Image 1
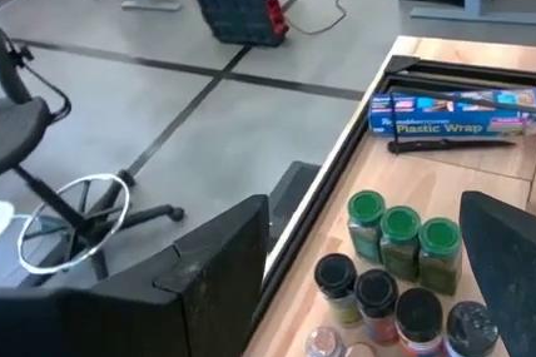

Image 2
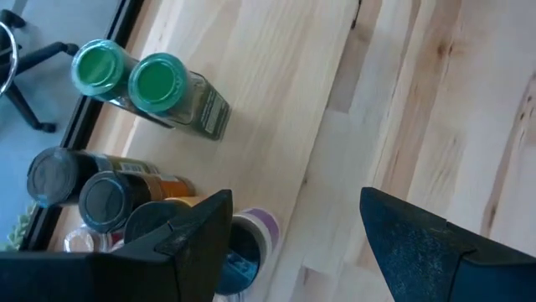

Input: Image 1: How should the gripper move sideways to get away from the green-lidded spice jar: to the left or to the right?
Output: left
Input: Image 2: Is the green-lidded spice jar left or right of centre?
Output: left
